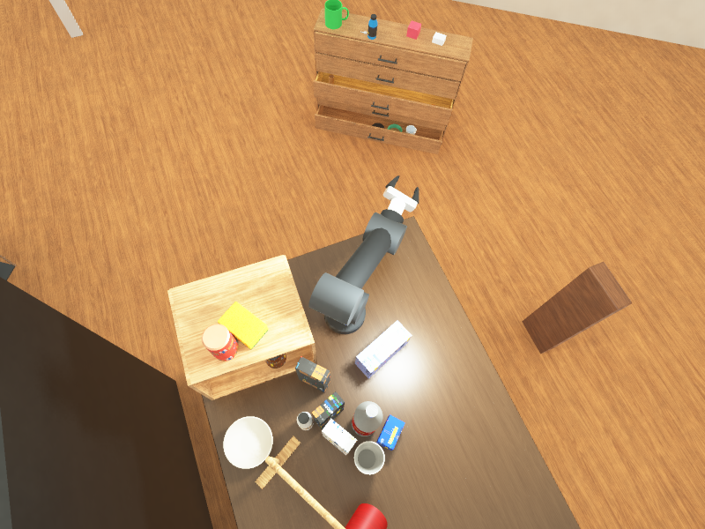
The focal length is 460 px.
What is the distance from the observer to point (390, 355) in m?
1.398

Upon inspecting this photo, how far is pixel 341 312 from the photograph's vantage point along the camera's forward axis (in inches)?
46.01

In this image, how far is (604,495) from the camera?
218.0 centimetres

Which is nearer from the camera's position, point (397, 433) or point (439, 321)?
point (397, 433)

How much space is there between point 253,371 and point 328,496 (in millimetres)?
423

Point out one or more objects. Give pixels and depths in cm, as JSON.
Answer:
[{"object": "box", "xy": [338, 436], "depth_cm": 119.7}, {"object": "can", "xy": [219, 342], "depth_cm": 108.4}]

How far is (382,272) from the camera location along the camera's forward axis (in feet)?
5.212

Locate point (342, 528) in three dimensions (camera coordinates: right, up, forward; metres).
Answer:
(-0.024, -0.613, 1.063)

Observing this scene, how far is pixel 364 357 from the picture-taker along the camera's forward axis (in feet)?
4.495

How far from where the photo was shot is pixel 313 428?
136.8cm

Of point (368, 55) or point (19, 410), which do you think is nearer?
point (19, 410)

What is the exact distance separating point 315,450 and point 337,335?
351mm

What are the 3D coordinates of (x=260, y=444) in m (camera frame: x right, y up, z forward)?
(-0.270, -0.528, 1.340)

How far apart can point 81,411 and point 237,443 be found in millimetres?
432

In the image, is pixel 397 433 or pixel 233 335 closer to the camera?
pixel 233 335

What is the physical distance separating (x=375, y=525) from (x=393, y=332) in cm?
51.9

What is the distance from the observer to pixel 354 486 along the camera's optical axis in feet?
4.292

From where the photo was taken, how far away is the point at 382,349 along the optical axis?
138.2 cm
